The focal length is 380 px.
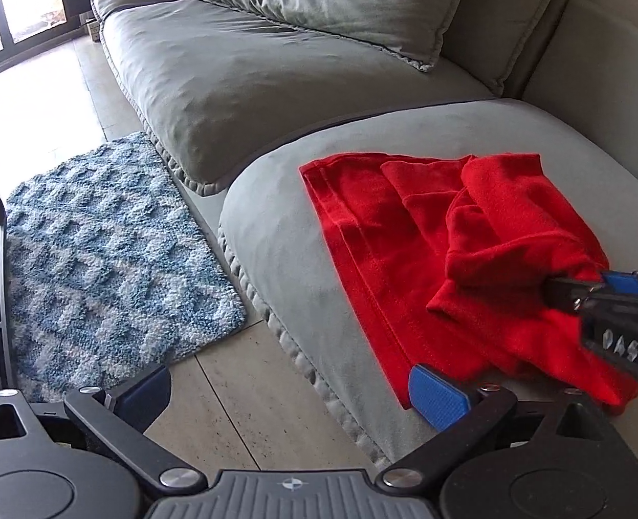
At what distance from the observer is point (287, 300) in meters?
0.29

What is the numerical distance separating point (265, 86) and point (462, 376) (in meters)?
0.41

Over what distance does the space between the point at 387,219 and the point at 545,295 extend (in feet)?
0.39

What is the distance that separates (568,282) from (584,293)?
0.02 m

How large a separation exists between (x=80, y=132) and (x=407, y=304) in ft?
4.21

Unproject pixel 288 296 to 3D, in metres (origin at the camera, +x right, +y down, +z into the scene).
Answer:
(-0.023, 0.028, 0.286)

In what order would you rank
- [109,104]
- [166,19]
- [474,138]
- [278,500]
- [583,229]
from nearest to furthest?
[278,500] → [583,229] → [474,138] → [166,19] → [109,104]

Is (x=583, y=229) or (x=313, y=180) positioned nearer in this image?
(x=583, y=229)

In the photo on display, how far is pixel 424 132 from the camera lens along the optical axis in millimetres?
408

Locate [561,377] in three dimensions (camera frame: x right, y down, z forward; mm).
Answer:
(135, 63, 171)

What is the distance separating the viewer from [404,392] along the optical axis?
0.674ft

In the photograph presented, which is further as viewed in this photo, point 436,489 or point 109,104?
point 109,104

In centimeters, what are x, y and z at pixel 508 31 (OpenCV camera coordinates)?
(35.7, -42.3, 54.9)

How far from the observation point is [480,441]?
71 millimetres

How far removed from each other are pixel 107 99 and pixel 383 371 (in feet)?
4.90

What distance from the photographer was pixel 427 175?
292 mm

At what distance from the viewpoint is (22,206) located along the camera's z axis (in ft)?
2.62

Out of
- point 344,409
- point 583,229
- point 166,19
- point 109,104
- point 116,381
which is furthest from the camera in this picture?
point 109,104

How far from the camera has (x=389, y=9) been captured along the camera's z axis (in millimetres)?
544

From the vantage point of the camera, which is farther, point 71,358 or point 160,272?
point 160,272

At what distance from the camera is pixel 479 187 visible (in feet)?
0.77

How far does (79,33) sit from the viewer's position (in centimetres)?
195.8

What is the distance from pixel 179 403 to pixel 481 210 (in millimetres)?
523
